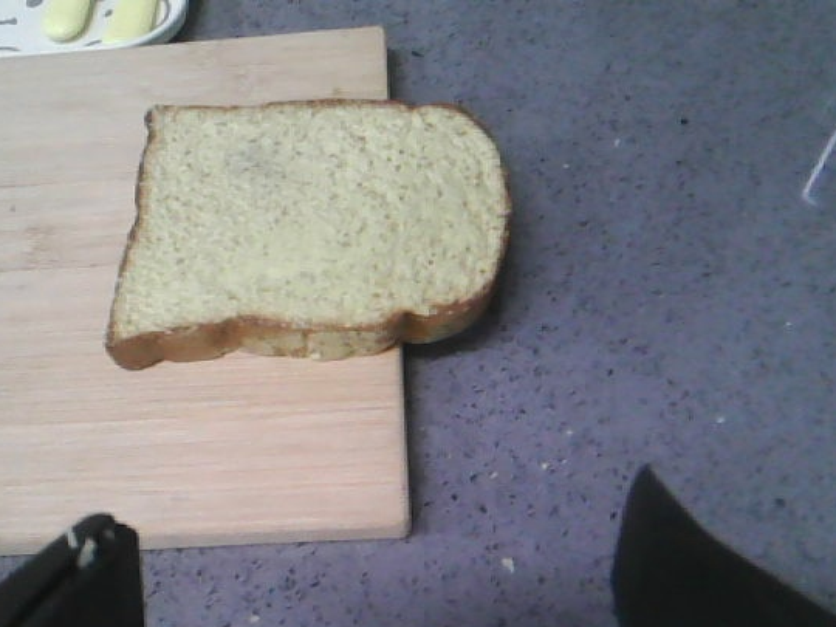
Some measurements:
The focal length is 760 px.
Q: Suppose a fan blew on the cutting board at (x=10, y=429) from the side that faces the centre of the picture. Which way would it get pushed, right or left?
A: Left
Q: Imagine wiping the image blank with a sideways stroke beginning at the right border. Does the cutting board at (x=10, y=429) vanish ahead of the centre point?
A: No
